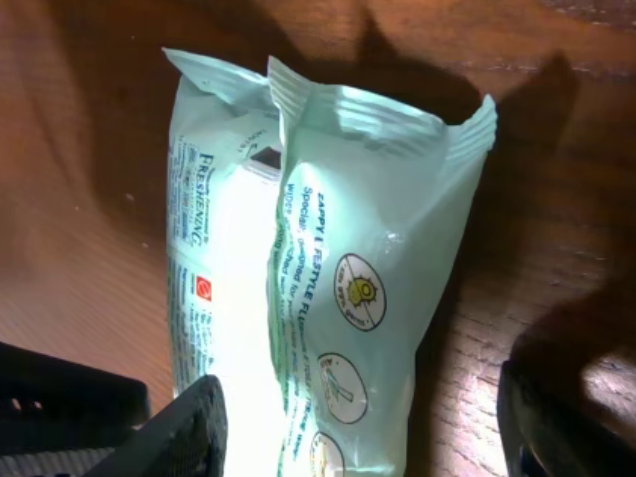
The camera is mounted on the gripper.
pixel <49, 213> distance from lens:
224 mm
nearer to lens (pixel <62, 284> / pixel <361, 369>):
pixel <361, 369>
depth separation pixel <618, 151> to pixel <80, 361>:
165 mm
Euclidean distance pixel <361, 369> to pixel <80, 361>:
198 mm
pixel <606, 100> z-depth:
72 mm
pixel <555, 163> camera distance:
78 mm
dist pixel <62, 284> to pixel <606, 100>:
229 mm
